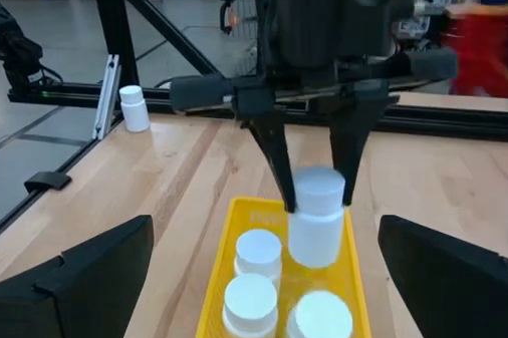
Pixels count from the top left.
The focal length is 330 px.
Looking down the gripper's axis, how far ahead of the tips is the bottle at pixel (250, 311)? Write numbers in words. Seven centimetres.
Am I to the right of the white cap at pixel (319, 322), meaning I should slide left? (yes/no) No.
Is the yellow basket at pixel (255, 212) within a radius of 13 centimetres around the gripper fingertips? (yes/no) No.
